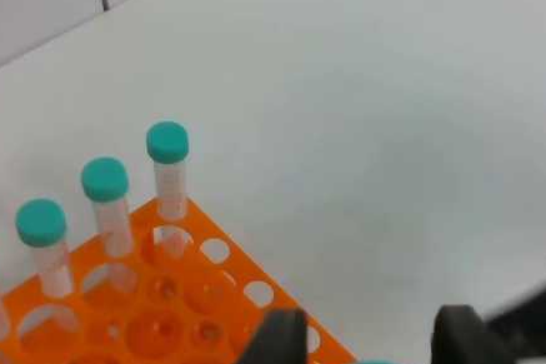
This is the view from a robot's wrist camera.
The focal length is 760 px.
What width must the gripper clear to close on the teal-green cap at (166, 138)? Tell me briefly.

1.9cm

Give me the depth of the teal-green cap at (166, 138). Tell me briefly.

Its depth is about 36.5cm.

